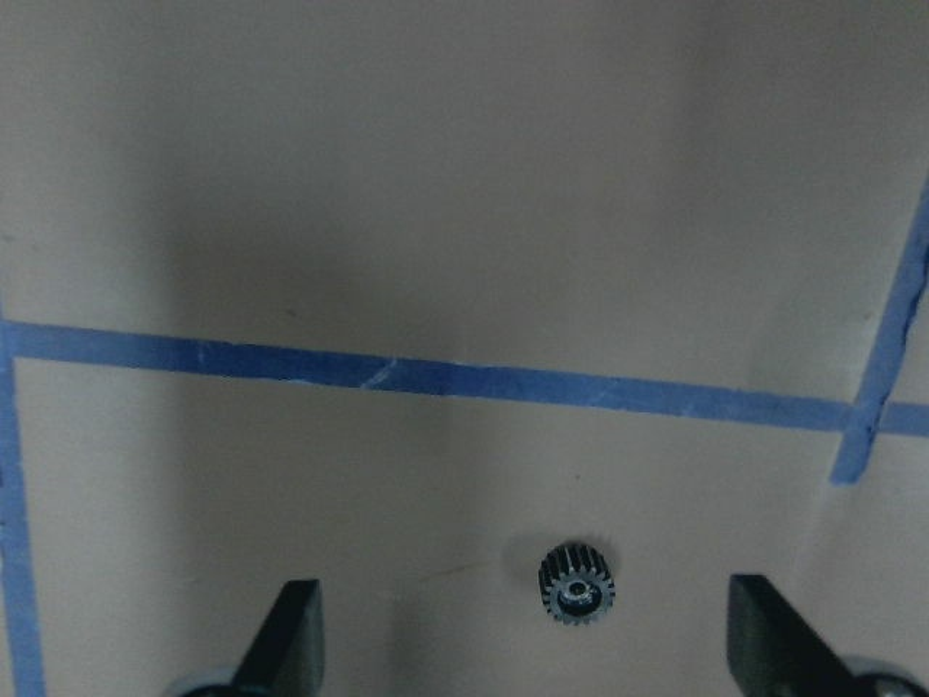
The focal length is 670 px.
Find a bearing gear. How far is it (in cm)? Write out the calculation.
Location: (575, 581)
Edge pixels: (570, 543), (583, 623)
Apparent size = √((583 − 570)² + (623 − 543)²) = 81 px
Real size ≈ 2.5 cm
Distance from the camera = focal length × real size / apparent size = 670 × 2.5 / 81 = 20.7 cm
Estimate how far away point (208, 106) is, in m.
0.160
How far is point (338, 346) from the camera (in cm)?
18.1
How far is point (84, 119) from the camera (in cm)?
16.0
